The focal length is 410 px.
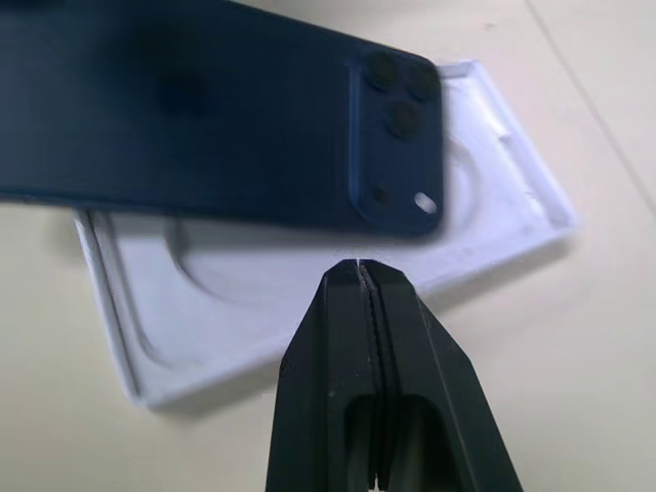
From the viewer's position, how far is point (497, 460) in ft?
0.174

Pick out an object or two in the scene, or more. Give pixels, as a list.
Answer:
- white tray (306, 277)

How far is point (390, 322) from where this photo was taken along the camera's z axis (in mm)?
68

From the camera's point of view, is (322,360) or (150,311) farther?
(150,311)

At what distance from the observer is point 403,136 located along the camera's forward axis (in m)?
0.156

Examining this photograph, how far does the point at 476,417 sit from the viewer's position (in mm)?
57

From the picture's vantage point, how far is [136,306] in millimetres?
120

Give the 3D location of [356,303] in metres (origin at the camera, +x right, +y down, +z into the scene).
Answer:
(0.006, 0.010, 0.073)

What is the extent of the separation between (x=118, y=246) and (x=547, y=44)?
0.264 meters

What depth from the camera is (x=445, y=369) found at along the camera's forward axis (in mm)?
63

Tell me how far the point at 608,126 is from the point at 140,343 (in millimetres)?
266

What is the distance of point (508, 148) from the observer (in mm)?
188

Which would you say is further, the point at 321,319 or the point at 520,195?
the point at 520,195

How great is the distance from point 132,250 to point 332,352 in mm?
88

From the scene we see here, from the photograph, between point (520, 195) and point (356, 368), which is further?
point (520, 195)

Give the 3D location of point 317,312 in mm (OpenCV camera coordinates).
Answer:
(-1, 12, 74)

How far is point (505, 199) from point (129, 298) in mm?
154

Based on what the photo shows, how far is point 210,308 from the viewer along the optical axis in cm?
12.6
